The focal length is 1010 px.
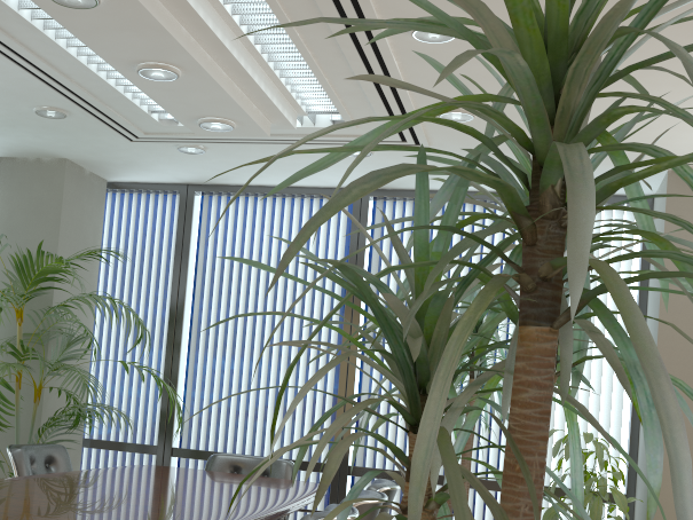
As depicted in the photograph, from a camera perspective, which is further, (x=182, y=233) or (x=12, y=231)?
(x=182, y=233)

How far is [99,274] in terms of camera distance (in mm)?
8877

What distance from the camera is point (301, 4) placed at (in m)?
4.58

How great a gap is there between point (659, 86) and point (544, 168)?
4565mm

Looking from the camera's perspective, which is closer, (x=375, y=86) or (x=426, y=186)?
(x=426, y=186)

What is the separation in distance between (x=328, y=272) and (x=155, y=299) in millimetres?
7766

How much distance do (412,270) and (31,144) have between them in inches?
266

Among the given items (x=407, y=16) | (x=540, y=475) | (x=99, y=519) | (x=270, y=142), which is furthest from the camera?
(x=270, y=142)

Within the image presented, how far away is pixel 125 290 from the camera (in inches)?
345

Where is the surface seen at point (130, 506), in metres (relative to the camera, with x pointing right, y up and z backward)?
(-0.96, -1.10, -4.37)

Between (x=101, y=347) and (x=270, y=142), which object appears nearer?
(x=270, y=142)

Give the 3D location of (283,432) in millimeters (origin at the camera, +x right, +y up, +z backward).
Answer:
(-526, -1441, -8360)

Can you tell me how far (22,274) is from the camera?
718 centimetres

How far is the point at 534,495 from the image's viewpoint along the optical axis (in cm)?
109

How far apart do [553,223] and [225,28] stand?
3913 millimetres

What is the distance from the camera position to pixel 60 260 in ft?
22.0

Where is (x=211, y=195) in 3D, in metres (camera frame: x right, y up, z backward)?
(-1.18, 0.56, -8.78)

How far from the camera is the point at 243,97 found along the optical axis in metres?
5.62

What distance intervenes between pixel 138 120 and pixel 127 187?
84.4 inches

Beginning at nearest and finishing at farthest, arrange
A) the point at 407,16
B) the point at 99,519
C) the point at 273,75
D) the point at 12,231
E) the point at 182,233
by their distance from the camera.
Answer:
the point at 99,519 → the point at 407,16 → the point at 273,75 → the point at 12,231 → the point at 182,233

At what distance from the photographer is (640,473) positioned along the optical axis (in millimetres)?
1218

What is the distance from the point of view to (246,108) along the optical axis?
570 centimetres

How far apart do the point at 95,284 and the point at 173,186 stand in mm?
1088
